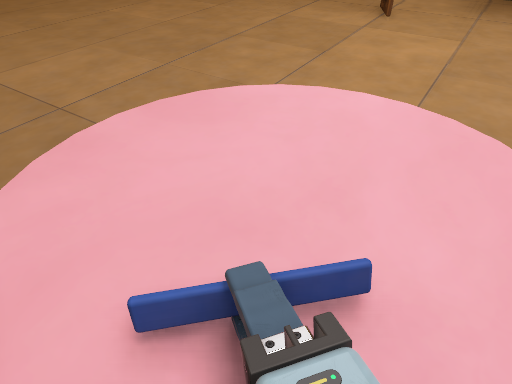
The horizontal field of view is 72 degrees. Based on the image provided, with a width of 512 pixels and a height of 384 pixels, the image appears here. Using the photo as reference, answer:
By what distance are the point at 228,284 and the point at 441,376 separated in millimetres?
158

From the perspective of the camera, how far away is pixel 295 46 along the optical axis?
55.47 inches

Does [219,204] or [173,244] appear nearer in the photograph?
[173,244]

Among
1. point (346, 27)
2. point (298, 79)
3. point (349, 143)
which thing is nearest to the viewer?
point (349, 143)

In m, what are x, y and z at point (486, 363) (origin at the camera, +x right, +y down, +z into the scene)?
(0.162, 0.120, 0.248)

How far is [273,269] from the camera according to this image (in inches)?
12.28

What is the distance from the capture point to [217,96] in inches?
23.20

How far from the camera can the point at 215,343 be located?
26.0cm

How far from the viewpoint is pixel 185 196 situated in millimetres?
390

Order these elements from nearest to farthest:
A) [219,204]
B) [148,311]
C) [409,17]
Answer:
[148,311]
[219,204]
[409,17]

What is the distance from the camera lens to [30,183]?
1.342 feet

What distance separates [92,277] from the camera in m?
0.306

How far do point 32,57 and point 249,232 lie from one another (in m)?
1.390

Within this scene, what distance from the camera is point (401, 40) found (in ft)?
4.801

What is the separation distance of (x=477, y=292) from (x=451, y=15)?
1945 millimetres

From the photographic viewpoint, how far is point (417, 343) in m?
0.259

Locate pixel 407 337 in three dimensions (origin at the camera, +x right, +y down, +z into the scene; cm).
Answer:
(11.3, 10.8, 26.3)

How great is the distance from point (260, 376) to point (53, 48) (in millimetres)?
1623

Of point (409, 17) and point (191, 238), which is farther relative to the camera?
point (409, 17)

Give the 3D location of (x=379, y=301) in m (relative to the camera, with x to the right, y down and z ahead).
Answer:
(0.100, 0.089, 0.287)

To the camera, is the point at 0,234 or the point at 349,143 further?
the point at 349,143

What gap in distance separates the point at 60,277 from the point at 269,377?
0.237m

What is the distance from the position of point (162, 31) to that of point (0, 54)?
0.633m
